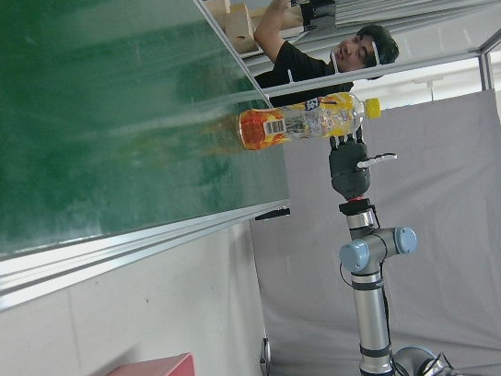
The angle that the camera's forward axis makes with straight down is 80 degrees.
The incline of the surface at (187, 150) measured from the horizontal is 0 degrees.
